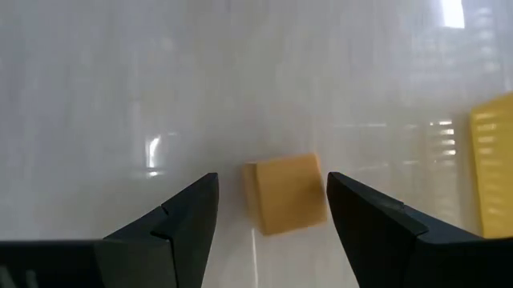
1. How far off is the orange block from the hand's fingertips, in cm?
Approximately 1.1 cm
